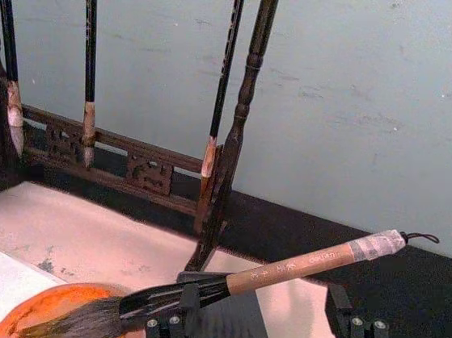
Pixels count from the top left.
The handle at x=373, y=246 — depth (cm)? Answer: 19.4 cm
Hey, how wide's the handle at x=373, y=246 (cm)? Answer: 1.2 cm
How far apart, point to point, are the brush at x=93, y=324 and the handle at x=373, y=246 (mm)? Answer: 182 mm
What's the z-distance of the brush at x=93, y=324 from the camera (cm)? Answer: 20.0 cm
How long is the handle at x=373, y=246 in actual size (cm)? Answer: 11.2 cm
